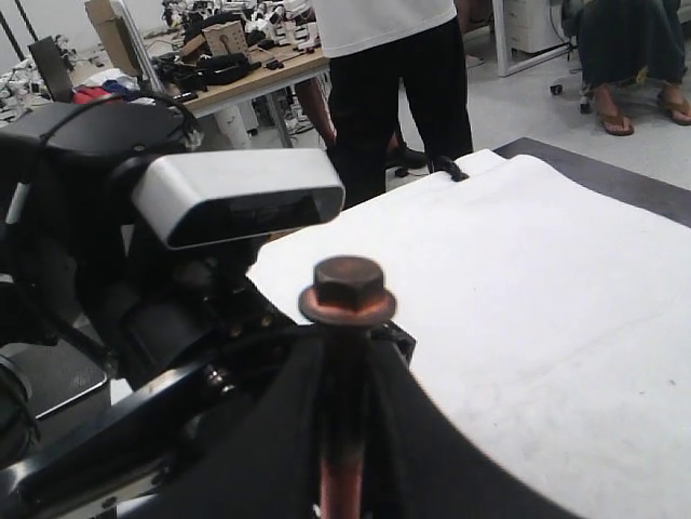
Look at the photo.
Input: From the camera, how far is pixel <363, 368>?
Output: 106 millimetres or so.
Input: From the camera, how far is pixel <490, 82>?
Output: 3407 millimetres or so.
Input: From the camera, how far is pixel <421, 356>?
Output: 487 millimetres or so.
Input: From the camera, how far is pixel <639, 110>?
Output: 2511 millimetres or so.
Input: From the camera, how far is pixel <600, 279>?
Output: 514 millimetres or so.
